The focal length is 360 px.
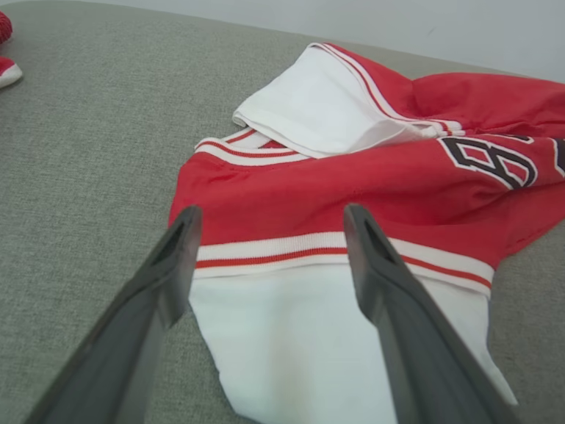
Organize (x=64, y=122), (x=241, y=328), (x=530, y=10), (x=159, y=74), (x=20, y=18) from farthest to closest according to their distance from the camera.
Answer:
(x=530, y=10) > (x=20, y=18) > (x=159, y=74) > (x=64, y=122) > (x=241, y=328)

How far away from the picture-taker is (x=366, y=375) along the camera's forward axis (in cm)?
14.4

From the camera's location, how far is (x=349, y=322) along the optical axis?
155 mm

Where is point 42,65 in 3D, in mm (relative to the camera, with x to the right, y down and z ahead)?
(-184, -112, 259)

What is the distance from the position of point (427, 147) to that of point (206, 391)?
15.7cm

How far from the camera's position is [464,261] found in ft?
0.579

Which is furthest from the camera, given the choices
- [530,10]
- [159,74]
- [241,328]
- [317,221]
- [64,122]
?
[530,10]

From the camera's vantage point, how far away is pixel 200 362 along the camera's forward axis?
145mm

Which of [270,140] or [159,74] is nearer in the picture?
[270,140]

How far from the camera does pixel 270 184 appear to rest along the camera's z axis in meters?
0.174

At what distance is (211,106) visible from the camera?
246 millimetres

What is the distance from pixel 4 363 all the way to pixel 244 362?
94 millimetres

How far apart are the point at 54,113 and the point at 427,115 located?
258mm

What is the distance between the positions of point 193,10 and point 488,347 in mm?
608

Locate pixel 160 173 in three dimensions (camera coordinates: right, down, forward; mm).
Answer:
(-68, -22, 197)

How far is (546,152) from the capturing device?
20.6cm

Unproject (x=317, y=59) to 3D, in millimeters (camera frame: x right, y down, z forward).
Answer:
(27, -121, 279)

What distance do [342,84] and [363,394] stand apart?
20.3 centimetres

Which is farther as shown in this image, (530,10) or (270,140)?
(530,10)

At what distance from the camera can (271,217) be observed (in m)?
0.174

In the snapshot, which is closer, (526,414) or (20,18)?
(526,414)

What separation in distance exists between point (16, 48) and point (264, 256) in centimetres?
28.3

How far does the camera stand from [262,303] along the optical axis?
0.159 meters
